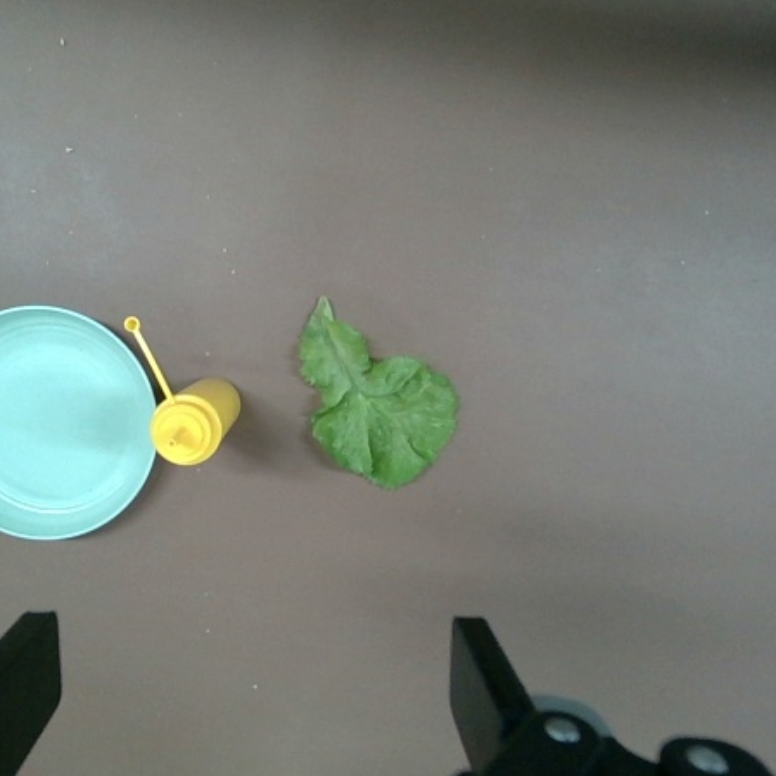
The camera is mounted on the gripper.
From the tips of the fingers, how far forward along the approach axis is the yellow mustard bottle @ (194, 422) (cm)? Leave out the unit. 26.9
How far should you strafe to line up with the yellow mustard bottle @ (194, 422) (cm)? left by 5.8
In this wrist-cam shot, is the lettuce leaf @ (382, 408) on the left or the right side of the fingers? right
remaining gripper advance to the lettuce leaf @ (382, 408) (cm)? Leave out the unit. 40.6
